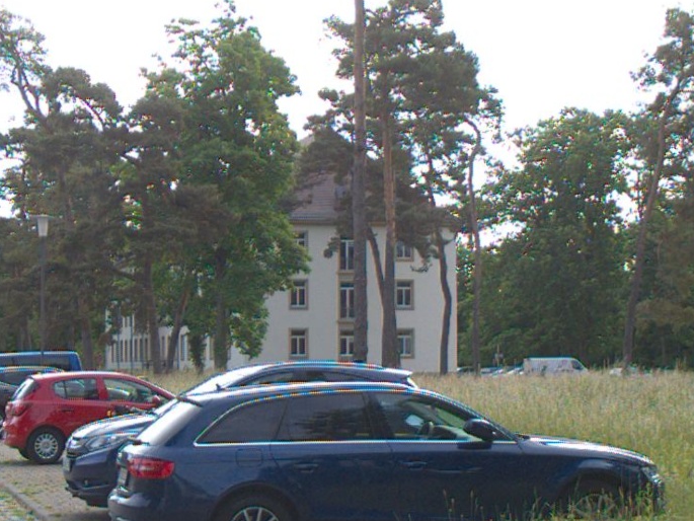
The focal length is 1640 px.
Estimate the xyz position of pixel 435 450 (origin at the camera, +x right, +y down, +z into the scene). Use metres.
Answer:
(0.69, 1.44, 13.04)

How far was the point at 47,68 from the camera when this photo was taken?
240 feet

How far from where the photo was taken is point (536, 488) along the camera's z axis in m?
13.2

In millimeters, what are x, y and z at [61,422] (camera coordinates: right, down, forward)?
(-4777, 2573, 26990)

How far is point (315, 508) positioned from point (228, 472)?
72cm

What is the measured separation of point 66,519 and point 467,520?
244 inches

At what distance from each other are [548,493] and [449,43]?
64746 mm

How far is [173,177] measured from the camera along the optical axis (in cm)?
7023

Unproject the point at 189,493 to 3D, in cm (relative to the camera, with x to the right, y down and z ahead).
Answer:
(-121, 171, 1252)

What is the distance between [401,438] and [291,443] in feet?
2.85

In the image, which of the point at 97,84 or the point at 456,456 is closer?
the point at 456,456

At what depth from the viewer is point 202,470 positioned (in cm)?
1257

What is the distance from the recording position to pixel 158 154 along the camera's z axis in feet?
228

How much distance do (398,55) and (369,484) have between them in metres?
62.2

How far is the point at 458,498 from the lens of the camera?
1300 cm

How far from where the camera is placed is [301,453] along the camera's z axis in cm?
1283

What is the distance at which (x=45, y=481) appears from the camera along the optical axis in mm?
22912

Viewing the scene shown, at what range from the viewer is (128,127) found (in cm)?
7157

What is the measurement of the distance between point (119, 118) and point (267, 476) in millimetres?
60122
